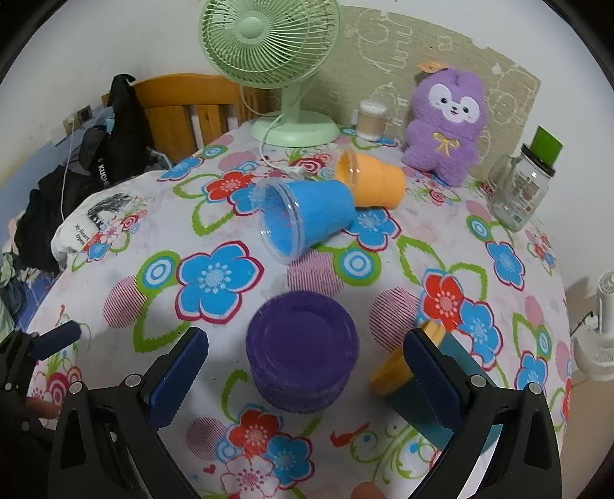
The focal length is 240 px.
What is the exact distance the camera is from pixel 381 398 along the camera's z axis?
154 mm

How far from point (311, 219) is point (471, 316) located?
0.191 m

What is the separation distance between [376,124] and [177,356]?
0.471 m

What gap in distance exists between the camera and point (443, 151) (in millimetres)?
303

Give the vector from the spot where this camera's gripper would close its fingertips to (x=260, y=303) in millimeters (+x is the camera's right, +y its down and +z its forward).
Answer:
(-40, -1, 71)

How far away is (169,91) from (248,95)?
1.092ft

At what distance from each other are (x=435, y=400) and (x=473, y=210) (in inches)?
13.89

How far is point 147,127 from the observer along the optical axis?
25.52 inches

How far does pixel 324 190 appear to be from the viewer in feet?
0.669

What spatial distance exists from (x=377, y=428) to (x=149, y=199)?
38.4 cm

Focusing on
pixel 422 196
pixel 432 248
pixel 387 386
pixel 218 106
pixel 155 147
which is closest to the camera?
pixel 387 386

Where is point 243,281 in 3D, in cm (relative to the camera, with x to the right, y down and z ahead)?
(-5.7, 1.7, 21.2)

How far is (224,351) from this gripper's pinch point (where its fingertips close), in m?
0.086

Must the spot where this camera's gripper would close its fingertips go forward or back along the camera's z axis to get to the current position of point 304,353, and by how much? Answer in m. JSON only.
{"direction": "back", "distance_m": 0.029}

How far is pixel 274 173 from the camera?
0.320 m

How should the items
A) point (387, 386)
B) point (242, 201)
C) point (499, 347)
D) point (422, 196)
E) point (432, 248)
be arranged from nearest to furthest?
point (387, 386) < point (499, 347) < point (432, 248) < point (242, 201) < point (422, 196)

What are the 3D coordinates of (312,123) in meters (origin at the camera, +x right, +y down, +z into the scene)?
(0.014, -0.269, 0.398)

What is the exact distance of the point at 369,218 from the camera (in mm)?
271

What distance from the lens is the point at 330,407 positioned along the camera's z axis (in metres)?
0.150

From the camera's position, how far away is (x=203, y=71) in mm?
446

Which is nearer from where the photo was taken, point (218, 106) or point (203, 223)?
point (203, 223)

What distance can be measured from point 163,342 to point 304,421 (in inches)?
5.29

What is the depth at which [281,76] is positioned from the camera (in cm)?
26.5

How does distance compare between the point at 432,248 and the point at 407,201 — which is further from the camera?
the point at 407,201

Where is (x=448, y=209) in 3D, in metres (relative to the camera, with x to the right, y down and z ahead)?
(0.213, -0.079, 0.299)

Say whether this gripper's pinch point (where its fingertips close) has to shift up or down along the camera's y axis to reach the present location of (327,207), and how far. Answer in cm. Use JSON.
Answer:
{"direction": "up", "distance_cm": 8.5}

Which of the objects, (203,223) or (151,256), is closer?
(151,256)
